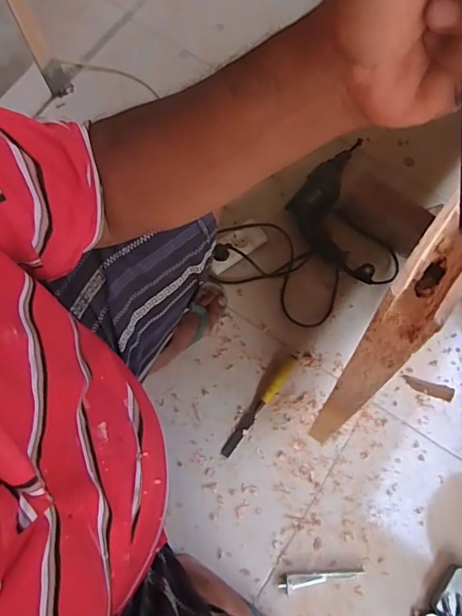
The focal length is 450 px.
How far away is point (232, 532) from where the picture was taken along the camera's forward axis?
842mm

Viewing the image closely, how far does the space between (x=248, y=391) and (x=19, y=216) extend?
26.44 inches

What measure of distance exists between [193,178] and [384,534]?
0.797 metres

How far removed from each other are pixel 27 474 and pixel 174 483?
0.652 metres

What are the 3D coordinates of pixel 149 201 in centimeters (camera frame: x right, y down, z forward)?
(-6.3, -8.3, 34.7)

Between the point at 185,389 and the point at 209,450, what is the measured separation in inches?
5.03

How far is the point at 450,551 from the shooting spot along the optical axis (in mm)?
845

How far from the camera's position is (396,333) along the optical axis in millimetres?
297

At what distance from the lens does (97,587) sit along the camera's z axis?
1.067 ft

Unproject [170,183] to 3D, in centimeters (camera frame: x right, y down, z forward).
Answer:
(-4.6, -9.3, 33.6)

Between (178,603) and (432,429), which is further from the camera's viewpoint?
(432,429)

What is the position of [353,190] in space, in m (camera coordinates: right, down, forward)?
(0.255, -0.244, 0.933)

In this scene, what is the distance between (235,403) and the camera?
89.8 cm

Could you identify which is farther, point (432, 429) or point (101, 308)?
point (432, 429)

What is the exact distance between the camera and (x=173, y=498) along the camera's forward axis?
2.823 feet

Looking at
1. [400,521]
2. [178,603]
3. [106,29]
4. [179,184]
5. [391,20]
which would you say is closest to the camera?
[391,20]

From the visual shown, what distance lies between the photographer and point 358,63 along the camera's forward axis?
0.207m

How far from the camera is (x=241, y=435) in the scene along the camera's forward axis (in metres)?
0.882

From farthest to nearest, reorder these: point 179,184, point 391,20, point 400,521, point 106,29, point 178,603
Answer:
1. point 106,29
2. point 400,521
3. point 178,603
4. point 179,184
5. point 391,20

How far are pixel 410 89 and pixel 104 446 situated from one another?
346 mm

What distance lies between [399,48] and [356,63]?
0.019 meters

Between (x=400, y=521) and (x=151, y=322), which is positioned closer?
(x=151, y=322)

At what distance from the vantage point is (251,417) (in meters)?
0.889
